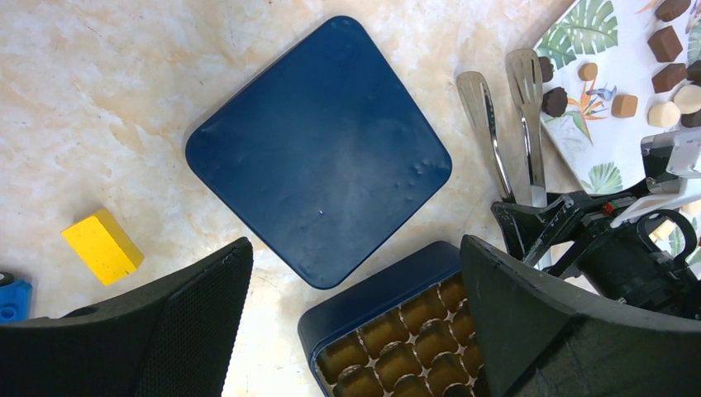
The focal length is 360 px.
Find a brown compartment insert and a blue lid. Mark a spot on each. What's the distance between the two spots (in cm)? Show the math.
Brown compartment insert: at (385, 331), depth ≈ 32.6 cm
Blue lid: at (317, 153), depth ≈ 31.2 cm
Gap in the image plane ≈ 17.2 cm
Depth gap = 32.6 - 31.2 = 1.4 cm
Total distance = sqrt(gap in the image plane^2 + depth gap^2) = sqrt(17.2^2 + 1.4^2) = 17.3 cm
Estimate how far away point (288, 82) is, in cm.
29.2
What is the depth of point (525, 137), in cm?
39.1
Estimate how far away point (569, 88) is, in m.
0.39
